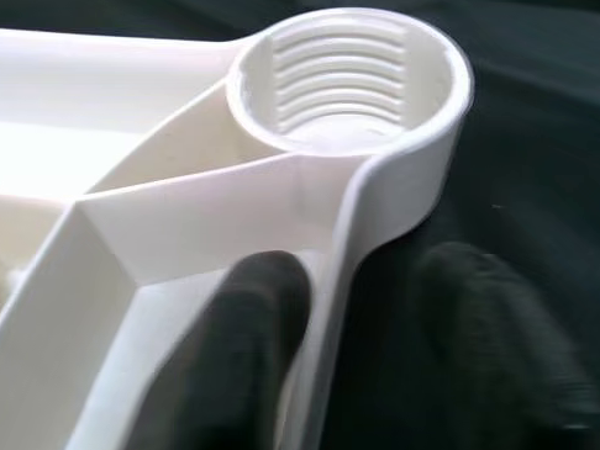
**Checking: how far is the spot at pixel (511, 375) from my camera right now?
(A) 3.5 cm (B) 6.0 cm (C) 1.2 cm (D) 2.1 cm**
B

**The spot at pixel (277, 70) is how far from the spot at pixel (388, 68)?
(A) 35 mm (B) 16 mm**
A

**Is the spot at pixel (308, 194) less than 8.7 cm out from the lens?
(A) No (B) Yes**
A

